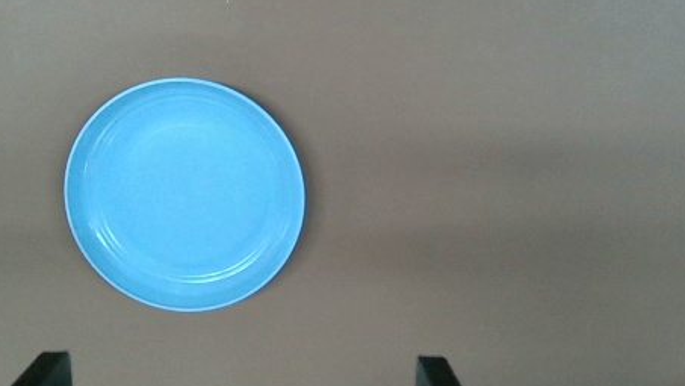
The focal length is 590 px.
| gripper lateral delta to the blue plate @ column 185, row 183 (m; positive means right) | -0.074 |
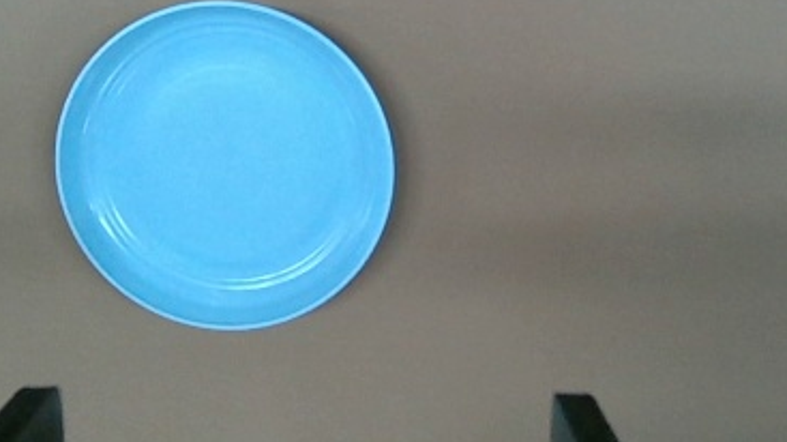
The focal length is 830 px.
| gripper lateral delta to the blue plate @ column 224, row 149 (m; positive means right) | -0.075 |
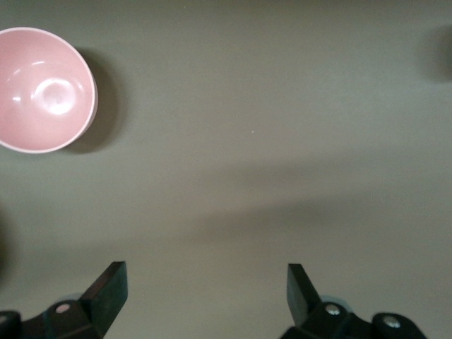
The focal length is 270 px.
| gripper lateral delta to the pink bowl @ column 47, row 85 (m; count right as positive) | -0.217 |
